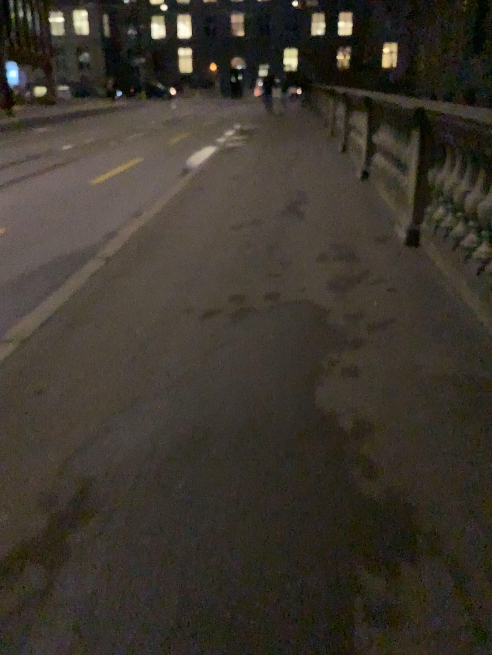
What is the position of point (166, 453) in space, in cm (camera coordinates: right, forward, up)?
(-30, 212, -51)

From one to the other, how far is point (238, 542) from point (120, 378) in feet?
4.01

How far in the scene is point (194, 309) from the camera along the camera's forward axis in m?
3.49

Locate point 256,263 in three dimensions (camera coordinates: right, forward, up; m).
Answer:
(0.09, 4.33, 0.45)

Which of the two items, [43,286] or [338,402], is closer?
[338,402]

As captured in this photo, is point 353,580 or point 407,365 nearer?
point 353,580

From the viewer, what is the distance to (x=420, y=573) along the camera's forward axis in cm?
155

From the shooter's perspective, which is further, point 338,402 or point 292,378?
point 292,378

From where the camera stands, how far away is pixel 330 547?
1644 mm

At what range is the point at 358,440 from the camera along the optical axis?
7.01ft

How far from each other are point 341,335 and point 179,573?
5.69ft

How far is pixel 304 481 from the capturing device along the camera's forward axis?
1.93 meters

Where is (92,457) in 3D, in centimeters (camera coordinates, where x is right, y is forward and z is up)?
(-59, 211, -53)

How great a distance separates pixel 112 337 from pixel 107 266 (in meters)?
1.50

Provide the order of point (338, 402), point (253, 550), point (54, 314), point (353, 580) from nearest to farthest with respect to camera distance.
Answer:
point (353, 580), point (253, 550), point (338, 402), point (54, 314)

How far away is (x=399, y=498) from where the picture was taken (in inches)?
71.8

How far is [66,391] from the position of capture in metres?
2.58

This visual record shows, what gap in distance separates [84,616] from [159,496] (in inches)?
19.0

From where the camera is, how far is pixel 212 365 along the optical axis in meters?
2.77

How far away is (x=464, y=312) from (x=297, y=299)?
101cm

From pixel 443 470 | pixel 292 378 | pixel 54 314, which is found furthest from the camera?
pixel 54 314

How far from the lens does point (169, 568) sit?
1602 millimetres

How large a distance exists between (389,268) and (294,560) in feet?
9.19
